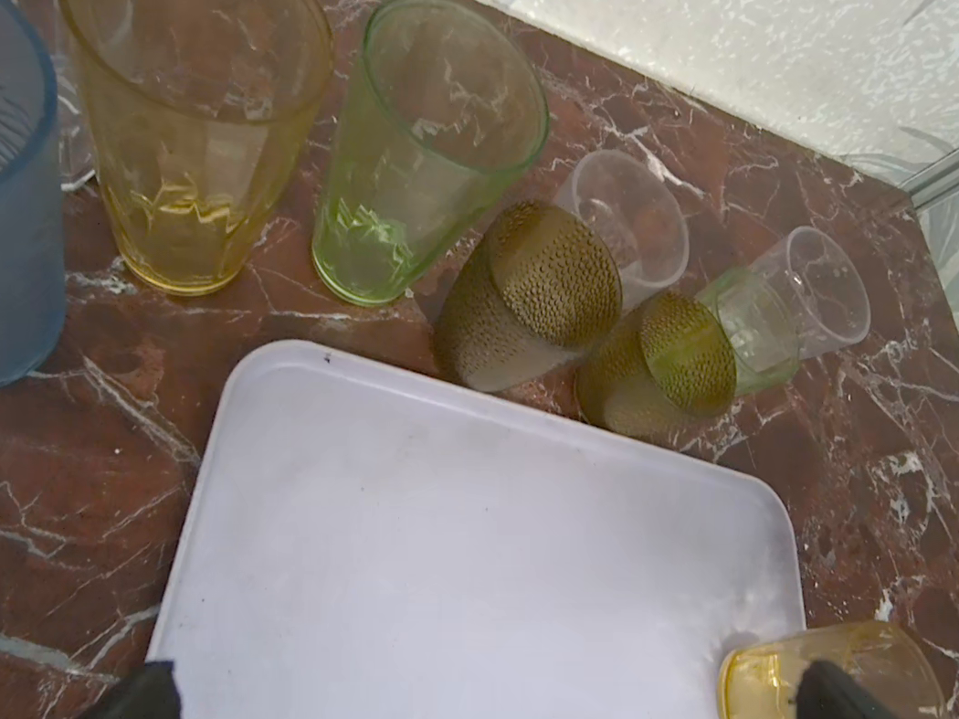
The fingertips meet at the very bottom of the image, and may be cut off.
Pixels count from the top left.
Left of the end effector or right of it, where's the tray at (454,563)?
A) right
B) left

B

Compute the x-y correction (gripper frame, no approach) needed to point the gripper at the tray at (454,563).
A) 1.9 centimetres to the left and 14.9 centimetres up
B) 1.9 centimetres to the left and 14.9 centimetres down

B

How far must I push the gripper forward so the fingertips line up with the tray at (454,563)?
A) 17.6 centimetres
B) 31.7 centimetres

A

